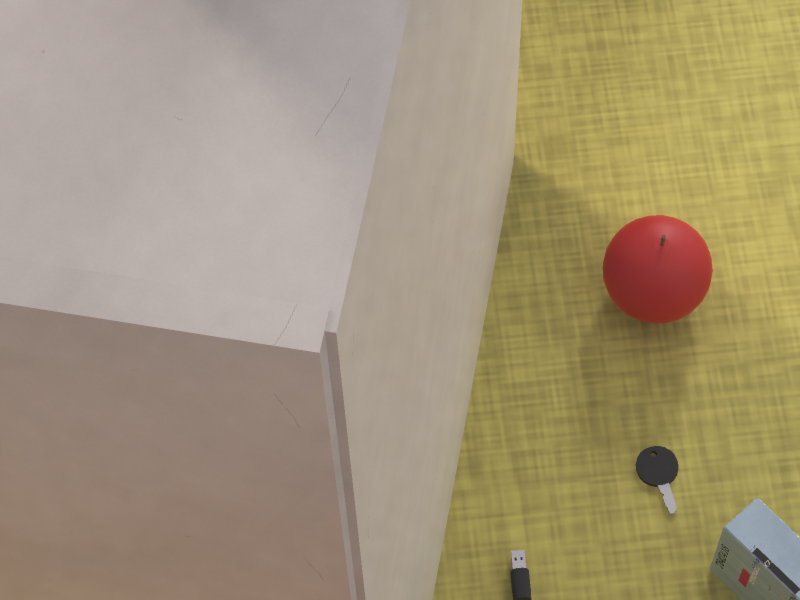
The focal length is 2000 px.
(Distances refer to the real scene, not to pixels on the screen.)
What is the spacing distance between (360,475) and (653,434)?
562 millimetres

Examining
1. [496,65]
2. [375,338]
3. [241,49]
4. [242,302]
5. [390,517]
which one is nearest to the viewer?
[242,302]

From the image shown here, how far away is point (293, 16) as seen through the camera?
2.094 ft

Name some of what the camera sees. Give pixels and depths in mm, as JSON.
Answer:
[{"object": "key", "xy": [659, 472], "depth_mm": 1225}]

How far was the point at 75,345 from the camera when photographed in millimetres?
608

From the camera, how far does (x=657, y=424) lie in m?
1.243

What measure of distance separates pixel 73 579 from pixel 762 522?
469mm

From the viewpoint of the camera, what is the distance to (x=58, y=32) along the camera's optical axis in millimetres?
637

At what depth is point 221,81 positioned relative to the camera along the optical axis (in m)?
0.627

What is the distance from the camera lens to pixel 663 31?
4.535 feet

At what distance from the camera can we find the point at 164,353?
60.2 cm

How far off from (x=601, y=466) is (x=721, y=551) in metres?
0.103

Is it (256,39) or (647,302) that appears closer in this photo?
(256,39)

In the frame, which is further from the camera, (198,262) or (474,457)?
(474,457)

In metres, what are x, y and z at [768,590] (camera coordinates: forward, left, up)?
(1.142, -0.211, -0.166)

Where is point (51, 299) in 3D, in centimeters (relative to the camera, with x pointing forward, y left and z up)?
(59.1, 10.3, 0.0)

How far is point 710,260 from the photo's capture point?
124.6cm

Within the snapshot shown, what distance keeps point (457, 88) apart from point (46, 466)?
256mm
